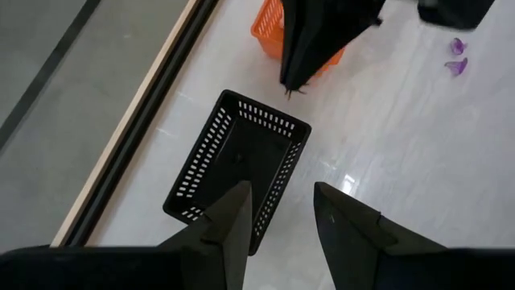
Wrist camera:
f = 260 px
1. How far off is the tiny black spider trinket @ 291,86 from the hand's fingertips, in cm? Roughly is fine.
13
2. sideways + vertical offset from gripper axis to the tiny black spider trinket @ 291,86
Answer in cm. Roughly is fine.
right by 2, then up by 3
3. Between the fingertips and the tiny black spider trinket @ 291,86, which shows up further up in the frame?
the tiny black spider trinket @ 291,86
